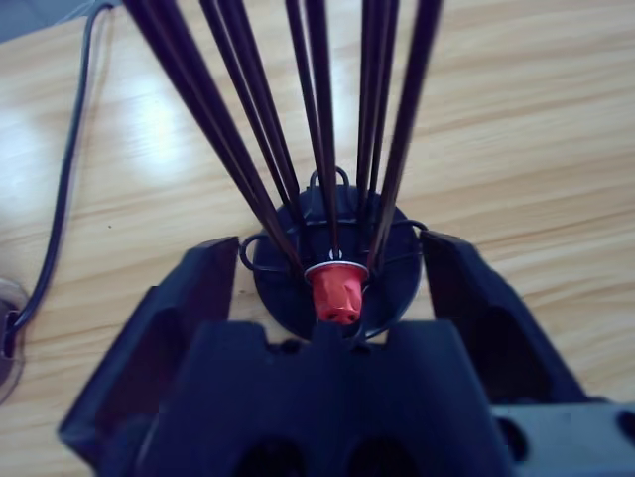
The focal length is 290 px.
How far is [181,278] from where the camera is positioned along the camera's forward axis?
0.271 ft

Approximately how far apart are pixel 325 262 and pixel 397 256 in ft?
0.190

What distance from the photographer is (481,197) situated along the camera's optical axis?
0.685ft

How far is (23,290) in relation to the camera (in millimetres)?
206

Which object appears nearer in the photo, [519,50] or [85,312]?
[85,312]

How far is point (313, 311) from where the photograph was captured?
0.590ft

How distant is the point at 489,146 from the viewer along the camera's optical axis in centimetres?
22.2

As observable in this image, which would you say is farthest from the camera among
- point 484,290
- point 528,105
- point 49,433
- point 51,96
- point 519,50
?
point 51,96

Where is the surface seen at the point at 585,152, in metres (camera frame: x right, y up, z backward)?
(0.193, 0.074, -0.215)

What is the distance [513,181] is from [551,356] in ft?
0.614

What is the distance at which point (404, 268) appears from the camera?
18.6 centimetres

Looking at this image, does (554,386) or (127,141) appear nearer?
(554,386)

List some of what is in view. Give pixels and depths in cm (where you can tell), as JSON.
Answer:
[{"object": "black wire capsule holder", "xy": [299, 299]}, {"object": "small red capsule", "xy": [334, 290], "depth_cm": 14.9}]

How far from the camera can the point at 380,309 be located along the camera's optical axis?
17.8 cm

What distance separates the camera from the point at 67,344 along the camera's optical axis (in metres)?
0.191

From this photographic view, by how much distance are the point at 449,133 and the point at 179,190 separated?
8.49 inches

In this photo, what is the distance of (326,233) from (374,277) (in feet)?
0.142

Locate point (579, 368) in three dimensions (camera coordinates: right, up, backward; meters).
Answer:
(0.146, -0.067, -0.166)
